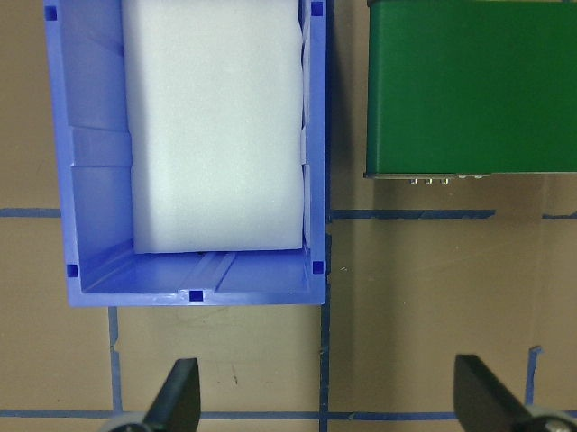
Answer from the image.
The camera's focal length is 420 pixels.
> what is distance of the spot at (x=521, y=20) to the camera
From where the picture was taken, the spot at (x=521, y=20) is about 359 mm away.
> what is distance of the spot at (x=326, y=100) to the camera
From where the picture was taken, the spot at (x=326, y=100) is about 438 mm away.
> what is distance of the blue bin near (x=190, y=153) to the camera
From where the picture was taken, the blue bin near (x=190, y=153) is about 419 mm away.
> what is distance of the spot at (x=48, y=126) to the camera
From where the picture was taken, the spot at (x=48, y=126) is about 446 mm away.
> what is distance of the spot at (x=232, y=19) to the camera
From where the picture was taken, the spot at (x=232, y=19) is about 402 mm away.
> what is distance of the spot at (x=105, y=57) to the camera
From where the picture was taken, the spot at (x=105, y=57) is about 375 mm away.
